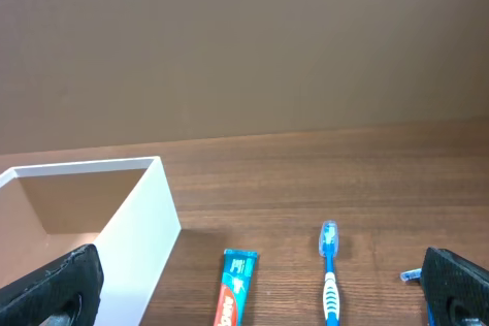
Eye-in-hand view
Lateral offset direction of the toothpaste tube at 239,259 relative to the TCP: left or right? left
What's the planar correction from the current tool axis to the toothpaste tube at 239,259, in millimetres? left: 32mm, then down: 179mm
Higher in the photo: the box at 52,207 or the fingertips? the box at 52,207
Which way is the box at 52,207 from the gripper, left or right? left
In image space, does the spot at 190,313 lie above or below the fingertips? below
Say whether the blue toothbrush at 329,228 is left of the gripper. no
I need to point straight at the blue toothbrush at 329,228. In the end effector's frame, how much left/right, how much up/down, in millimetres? right: 60mm, then down: 155mm
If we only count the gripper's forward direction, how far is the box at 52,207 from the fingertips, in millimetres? approximately 255mm
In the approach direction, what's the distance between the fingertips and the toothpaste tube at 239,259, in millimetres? approximately 184mm
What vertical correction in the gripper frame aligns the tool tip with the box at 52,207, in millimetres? down: 170mm
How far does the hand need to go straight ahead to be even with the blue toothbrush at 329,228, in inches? approximately 8in
